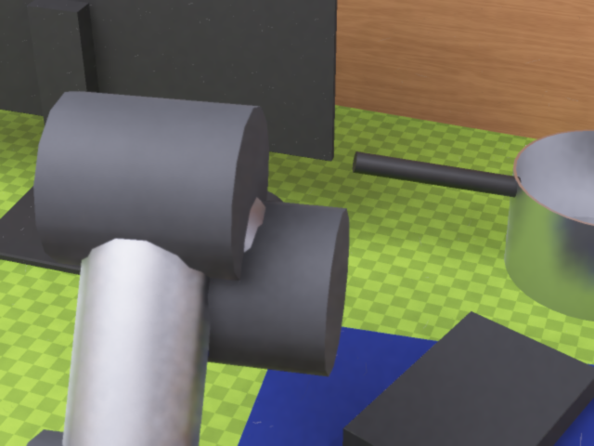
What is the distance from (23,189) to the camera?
1.288m

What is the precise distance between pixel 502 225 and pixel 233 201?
0.704 m

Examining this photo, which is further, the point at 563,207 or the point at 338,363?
the point at 563,207

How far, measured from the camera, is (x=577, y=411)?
95.2 centimetres

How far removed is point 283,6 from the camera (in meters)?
0.986

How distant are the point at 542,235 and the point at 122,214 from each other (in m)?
0.586

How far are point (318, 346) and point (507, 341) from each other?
433mm

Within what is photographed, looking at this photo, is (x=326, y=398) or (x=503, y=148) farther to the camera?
(x=503, y=148)

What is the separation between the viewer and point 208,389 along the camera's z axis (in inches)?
39.00

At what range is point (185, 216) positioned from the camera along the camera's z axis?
57.6 cm

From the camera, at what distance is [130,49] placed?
106.3cm

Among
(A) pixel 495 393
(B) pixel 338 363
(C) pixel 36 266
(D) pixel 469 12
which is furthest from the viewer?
(D) pixel 469 12

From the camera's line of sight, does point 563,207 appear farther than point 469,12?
No

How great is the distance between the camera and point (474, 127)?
55.70 inches

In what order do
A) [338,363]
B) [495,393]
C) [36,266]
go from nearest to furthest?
[495,393], [338,363], [36,266]

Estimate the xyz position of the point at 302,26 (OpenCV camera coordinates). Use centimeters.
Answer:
(0.5, -18.4, 99.1)

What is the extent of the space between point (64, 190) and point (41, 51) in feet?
1.713

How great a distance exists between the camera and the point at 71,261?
62.3 cm

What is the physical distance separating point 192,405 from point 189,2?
1.694 ft

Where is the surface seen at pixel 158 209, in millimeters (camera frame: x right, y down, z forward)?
(-76, -7, 577)

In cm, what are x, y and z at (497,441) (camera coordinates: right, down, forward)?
(16.9, 18.4, 89.1)

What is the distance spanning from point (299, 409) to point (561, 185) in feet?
1.429

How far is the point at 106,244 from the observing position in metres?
0.594
